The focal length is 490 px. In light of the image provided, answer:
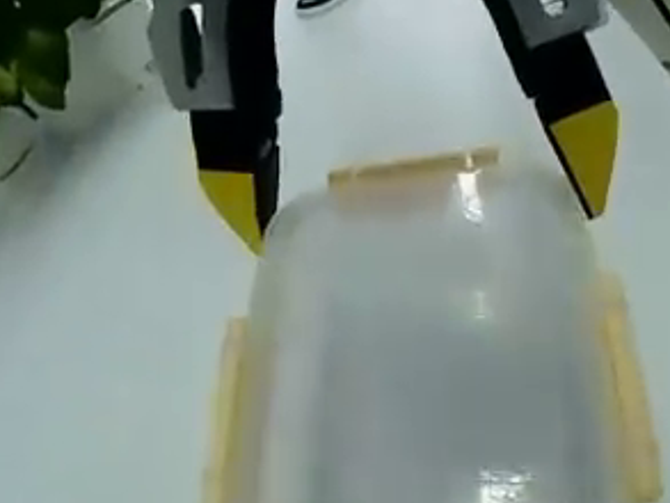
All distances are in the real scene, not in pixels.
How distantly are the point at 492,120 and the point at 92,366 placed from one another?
11.49 inches

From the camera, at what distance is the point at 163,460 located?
21.3cm

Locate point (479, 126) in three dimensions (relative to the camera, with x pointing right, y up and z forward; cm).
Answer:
(8.6, 8.0, 28.8)

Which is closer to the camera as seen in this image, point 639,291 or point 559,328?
point 559,328

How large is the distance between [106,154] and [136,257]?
7.77 inches

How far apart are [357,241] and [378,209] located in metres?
0.014

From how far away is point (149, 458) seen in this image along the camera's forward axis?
21.6 cm

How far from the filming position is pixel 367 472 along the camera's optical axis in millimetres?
144

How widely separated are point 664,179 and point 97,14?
534 mm

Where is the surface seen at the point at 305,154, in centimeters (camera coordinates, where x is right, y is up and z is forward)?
(-2.1, 6.5, 32.3)

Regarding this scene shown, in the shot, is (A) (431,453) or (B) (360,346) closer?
(A) (431,453)

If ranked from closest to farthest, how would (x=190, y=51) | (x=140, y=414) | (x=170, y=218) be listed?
(x=190, y=51), (x=140, y=414), (x=170, y=218)

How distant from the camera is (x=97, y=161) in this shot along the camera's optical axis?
45.5 cm

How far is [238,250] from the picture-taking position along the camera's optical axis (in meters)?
0.283

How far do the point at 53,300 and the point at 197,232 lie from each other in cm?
14.1

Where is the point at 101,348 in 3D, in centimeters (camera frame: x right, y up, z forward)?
(-15.0, -5.3, 27.8)

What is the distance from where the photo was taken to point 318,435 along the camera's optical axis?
154 millimetres

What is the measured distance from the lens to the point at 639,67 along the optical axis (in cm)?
29.1

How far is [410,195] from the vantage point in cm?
17.5

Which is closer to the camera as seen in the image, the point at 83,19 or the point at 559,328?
the point at 559,328

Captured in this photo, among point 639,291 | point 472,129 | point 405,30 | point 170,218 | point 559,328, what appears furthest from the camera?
point 405,30

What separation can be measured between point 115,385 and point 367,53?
31.9 centimetres

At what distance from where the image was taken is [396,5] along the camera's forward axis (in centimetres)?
45.5
